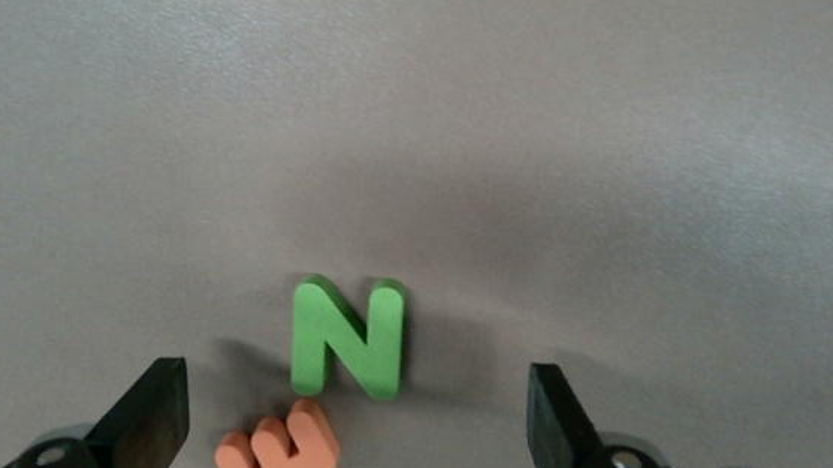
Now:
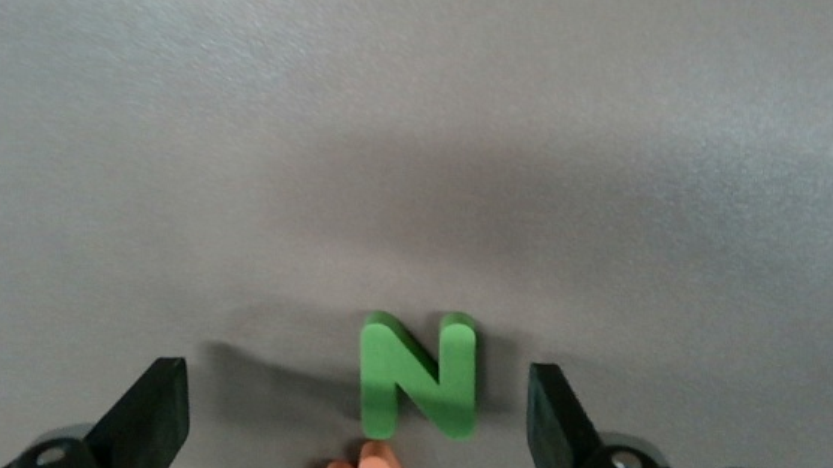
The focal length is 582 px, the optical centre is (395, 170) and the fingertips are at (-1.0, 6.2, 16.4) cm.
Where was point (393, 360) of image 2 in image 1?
[324, 320]
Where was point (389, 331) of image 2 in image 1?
[322, 291]
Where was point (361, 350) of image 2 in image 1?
[294, 308]
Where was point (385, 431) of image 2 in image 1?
[313, 388]
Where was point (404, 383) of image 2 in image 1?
[334, 343]
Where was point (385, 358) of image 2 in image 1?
[316, 317]
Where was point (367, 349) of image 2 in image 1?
[299, 308]
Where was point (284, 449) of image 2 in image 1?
[220, 405]
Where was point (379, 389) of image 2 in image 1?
[309, 347]
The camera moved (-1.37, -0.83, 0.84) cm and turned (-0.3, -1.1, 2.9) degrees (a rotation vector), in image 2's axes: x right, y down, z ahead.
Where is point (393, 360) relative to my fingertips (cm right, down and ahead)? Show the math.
In image 1: (324, 320)
Lens distortion: small
Corrected for the turn = (324, 320) rotated by (0.3, 1.1, -2.9) degrees = (343, 320)
Shift in x = 343 - 393 = -50 px
Pixels from centre = 343 - 395 = -52 px
Depth = (focal length * move right - pixels from centre * move ahead) / shift = (582 * (-1.37) - (-52) * 0.84) / (-50) = (-797.34 - (-43.68)) / (-50) = -753.66 / (-50) = 15.1 cm
Right of the camera = (x - centre x) * depth / focal length = (393 - 395) * 15.1 / 582 = -0.1 cm
Down from the camera = (y - centre y) * depth / focal length = (360 - 170) * 15.1 / 582 = 4.9 cm
From the fingertips = (right, down, depth) - fingertips = (-0.1, 4.9, 15.1) - (-1.0, 6.2, 16.4) = (0.9, -1.3, -1.3) cm
Between the fingers? maybe
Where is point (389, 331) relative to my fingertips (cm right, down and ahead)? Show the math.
In image 1: (322, 291)
Lens distortion: small
Corrected for the turn = (322, 291) rotated by (0.3, 1.1, -2.9) degrees = (340, 291)
Shift in x = 340 - 389 = -49 px
Pixels from centre = 340 - 395 = -55 px
Depth = (focal length * move right - pixels from centre * move ahead) / shift = (582 * (-1.37) - (-55) * 0.84) / (-49) = (-797.34 - (-46.2)) / (-49) = -751.14 / (-49) = 15.3 cm
Right of the camera = (x - centre x) * depth / focal length = (389 - 395) * 15.3 / 582 = -0.2 cm
Down from the camera = (y - centre y) * depth / focal length = (331 - 170) * 15.3 / 582 = 4.2 cm
From the fingertips = (right, down, depth) - fingertips = (-0.2, 4.2, 15.3) - (-1.0, 6.2, 16.4) = (0.8, -2.0, -1.1) cm
Between the fingers? no
